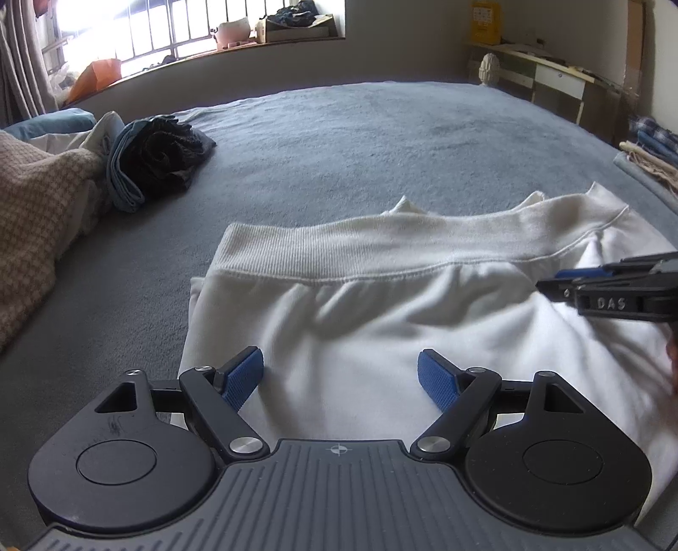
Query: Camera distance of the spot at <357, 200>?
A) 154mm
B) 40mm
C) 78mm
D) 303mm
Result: D
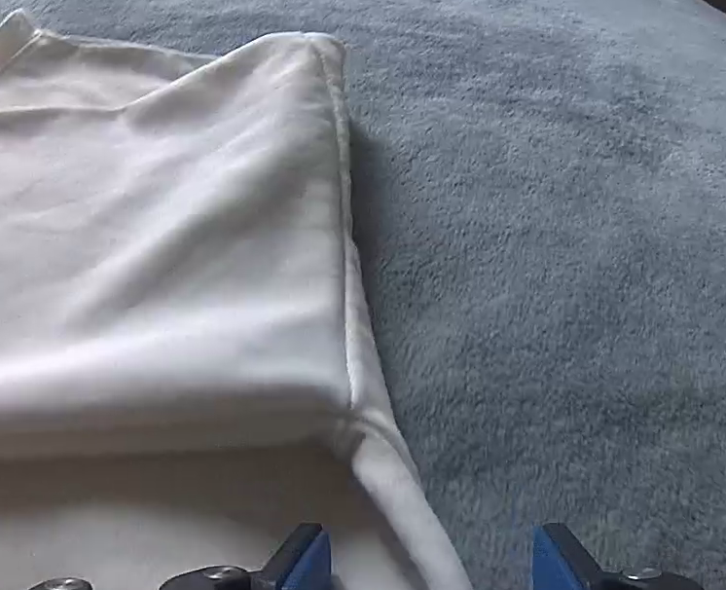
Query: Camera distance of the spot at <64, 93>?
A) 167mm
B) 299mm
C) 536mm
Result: B
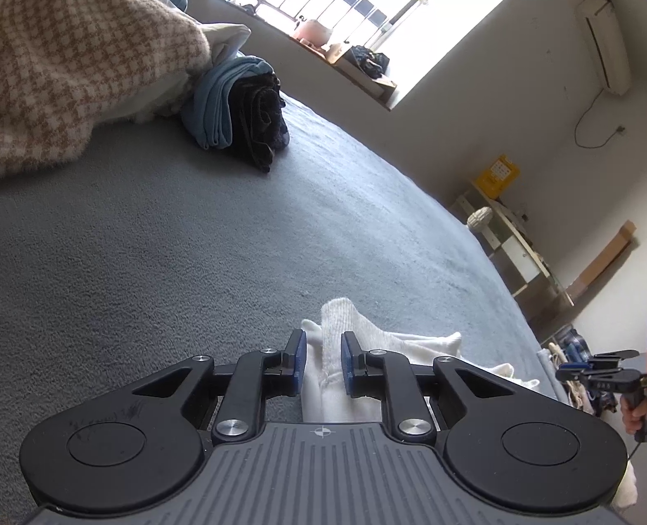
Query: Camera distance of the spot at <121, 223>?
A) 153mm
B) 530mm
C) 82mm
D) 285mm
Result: A
